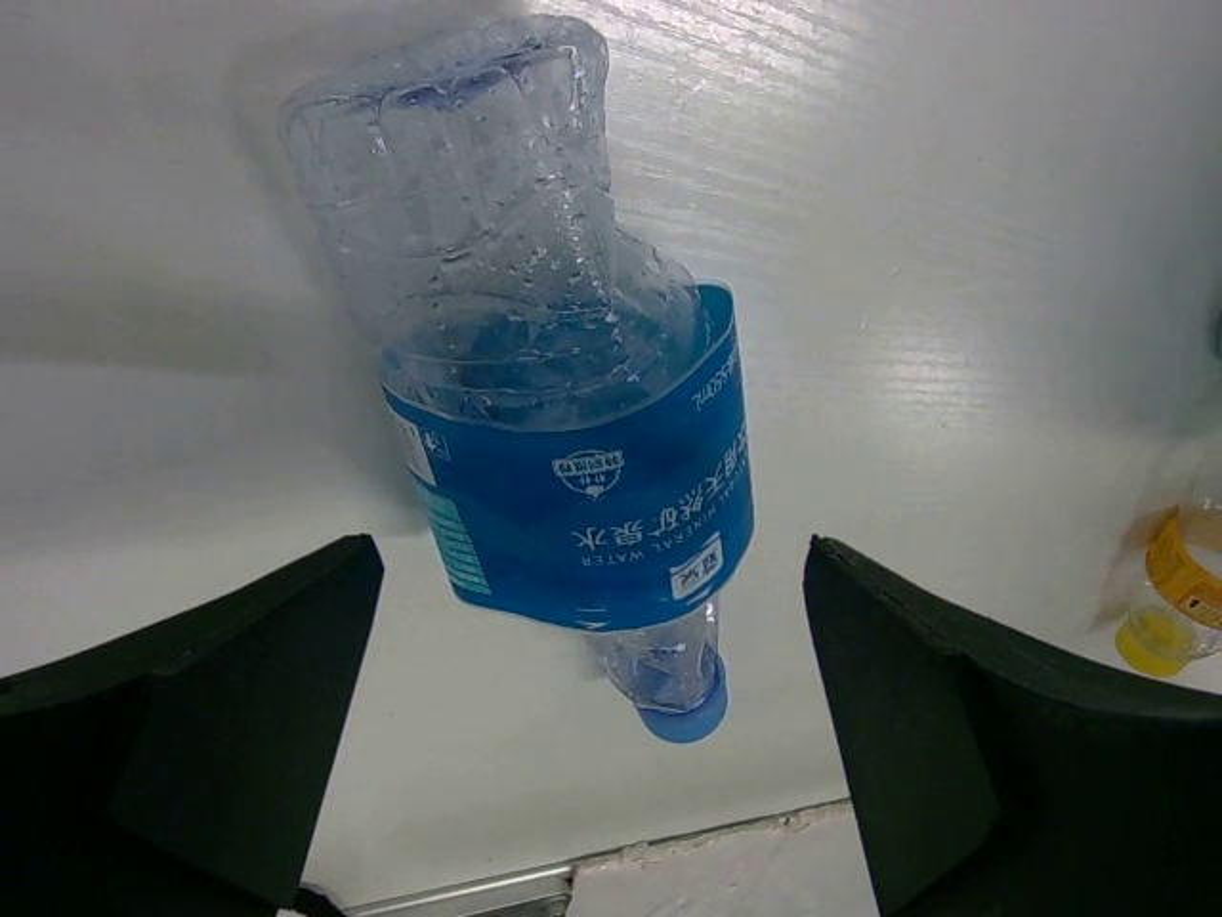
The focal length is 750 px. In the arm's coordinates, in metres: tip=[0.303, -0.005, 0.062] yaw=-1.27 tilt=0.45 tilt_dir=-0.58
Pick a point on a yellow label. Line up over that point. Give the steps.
Yellow label: pixel (1180, 581)
Spot straight below the gripper: (575, 535)
Gap right in the picture ~ 0.298 m
Gap up in the picture ~ -0.140 m
Picture right, in the arm's axes = (cos(yaw), sin(yaw)) = (cos(-1.27), sin(-1.27)) = (0.296, -0.955)
Picture up, in the arm's axes = (-sin(yaw), cos(yaw)) = (0.955, 0.296)
Move = gap right * picture right + gap up * picture up = 0.298 * (0.296, -0.955) + (-0.140) * (0.955, 0.296) = (-0.045, -0.326) m
New position = tip + move = (0.303, -0.005) + (-0.045, -0.326) = (0.258, -0.331) m
Distance to move = sqrt((-0.045)**2 + (-0.326)**2) = 0.329 m
Lined up before moving (within 0.02 m)? 0.329 >= 0.02, so no
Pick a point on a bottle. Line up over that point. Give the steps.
Bottle: pixel (451, 163)
Spot straight below the gripper: (575, 535)
Gap right in the picture ~ -0.015 m
Gap up in the picture ~ 0.073 m
Picture right, in the arm's axes = (cos(yaw), sin(yaw)) = (cos(-1.27), sin(-1.27)) = (0.296, -0.955)
Picture up, in the arm's axes = (-sin(yaw), cos(yaw)) = (0.955, 0.296)
Move = gap right * picture right + gap up * picture up = -0.015 * (0.296, -0.955) + 0.073 * (0.955, 0.296) = (0.065, 0.036) m
New position = tip + move = (0.303, -0.005) + (0.065, 0.036) = (0.368, 0.031) m
Distance to move = sqrt(0.065**2 + 0.036**2) = 0.074 m
Lined up before moving (within 0.02 m)? 0.074 >= 0.02, so no
